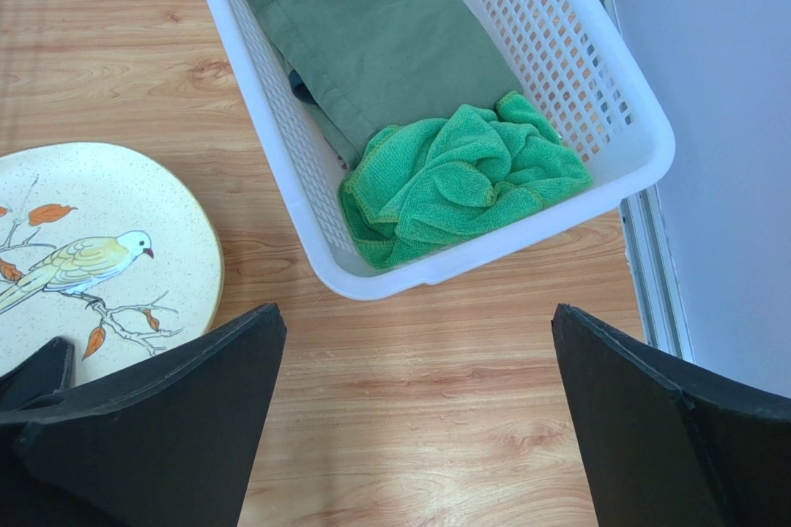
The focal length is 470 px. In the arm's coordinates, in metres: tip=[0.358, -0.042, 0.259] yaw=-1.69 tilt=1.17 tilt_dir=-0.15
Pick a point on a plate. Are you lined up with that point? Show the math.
Plate: pixel (67, 263)
Going straight down, the gripper lands at: (401, 369)
Error right in the image ~ -0.234 m
Error up in the image ~ 0.066 m
Image right, in the arm's axes = (cos(yaw), sin(yaw)) = (cos(-1.69), sin(-1.69)) = (-0.119, -0.993)
Image up, in the arm's axes = (-sin(yaw), cos(yaw)) = (0.993, -0.119)
Move = error right * image right + error up * image up = -0.234 * (-0.119, -0.993) + 0.066 * (0.993, -0.119) = (0.093, 0.225) m
Target = tip + move = (0.358, -0.042) + (0.093, 0.225) = (0.451, 0.183) m
Distance to move = sqrt(0.093**2 + 0.225**2) = 0.243 m
Lined up (within 0.02 m)? 0.243 >= 0.02, so no
